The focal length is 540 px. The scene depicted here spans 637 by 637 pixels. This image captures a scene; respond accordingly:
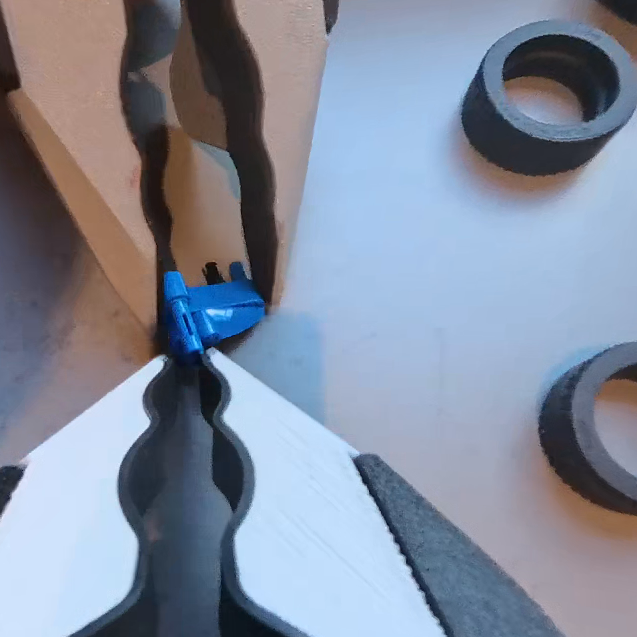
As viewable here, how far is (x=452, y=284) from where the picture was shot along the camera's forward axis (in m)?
0.174

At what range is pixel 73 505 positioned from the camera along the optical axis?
75mm

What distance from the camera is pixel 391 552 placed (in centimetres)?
7.8

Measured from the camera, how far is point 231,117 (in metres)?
0.147

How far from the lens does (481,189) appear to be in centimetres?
18.8

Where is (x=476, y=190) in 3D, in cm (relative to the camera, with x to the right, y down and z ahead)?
(4.3, -3.5, 18.7)

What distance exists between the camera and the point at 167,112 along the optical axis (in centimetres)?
18.6

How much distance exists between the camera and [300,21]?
0.140 metres

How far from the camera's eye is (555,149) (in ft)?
0.594

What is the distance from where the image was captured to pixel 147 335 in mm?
154

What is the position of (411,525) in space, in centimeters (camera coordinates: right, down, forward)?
(1.3, 3.3, 8.4)
